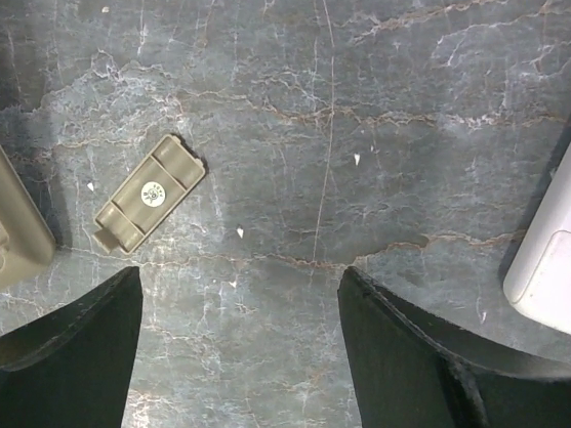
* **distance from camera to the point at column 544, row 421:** 5.3 cm.
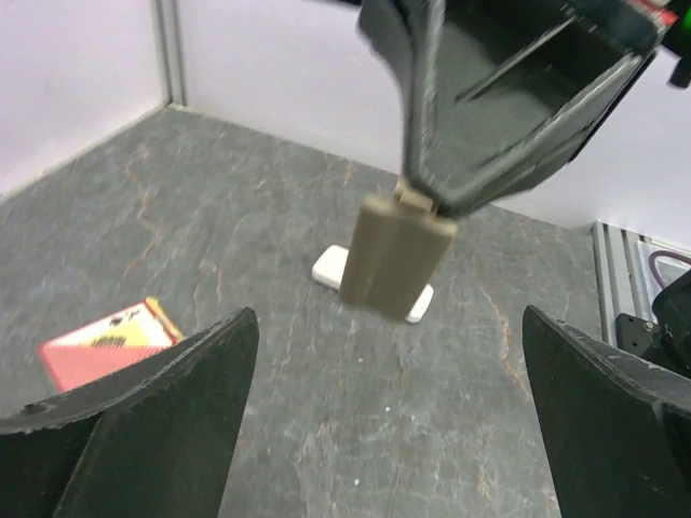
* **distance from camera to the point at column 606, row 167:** 64.5 cm.
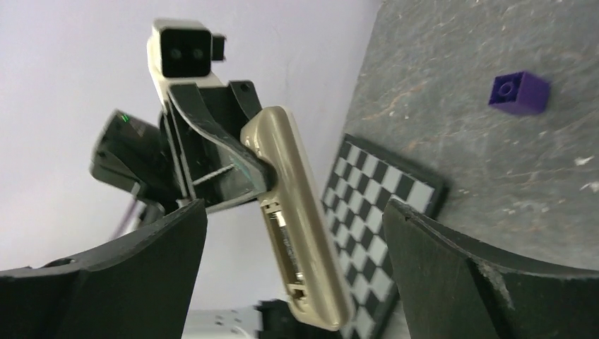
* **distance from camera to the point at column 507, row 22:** 37.0 cm.
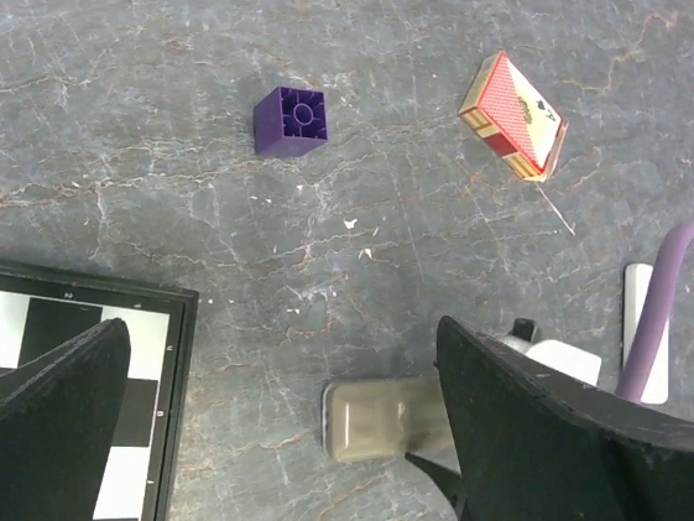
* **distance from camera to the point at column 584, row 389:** 9.9 cm.
